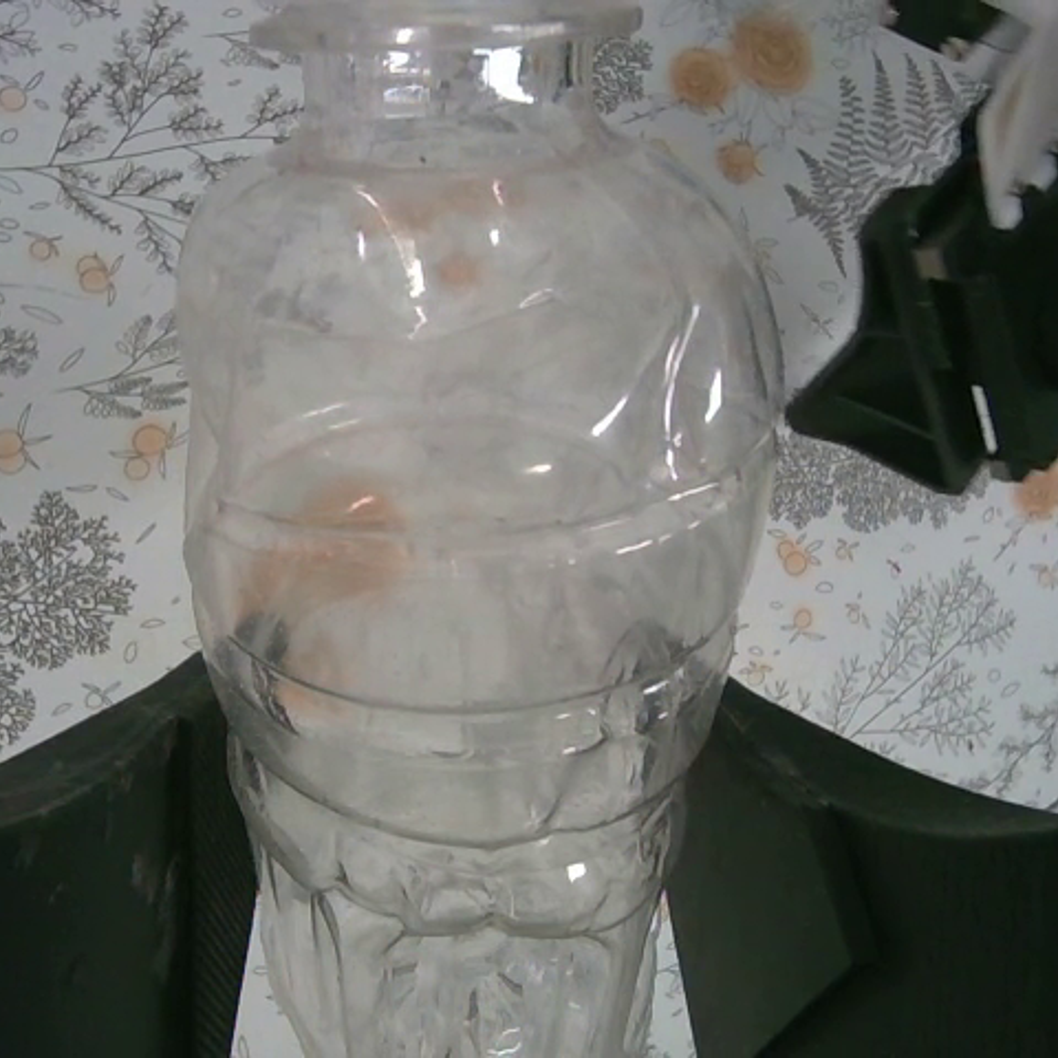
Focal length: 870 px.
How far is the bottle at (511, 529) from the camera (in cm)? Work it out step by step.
Physical size ≈ 23.5 cm
Edges: (188, 529), (759, 529)
Apparent size = 759 - 188 = 571 px
Distance = focal length * physical size / apparent size = 870 * 23.5 / 571 = 35.8 cm
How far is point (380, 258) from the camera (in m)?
0.334
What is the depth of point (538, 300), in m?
0.351
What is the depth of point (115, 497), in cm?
30.5
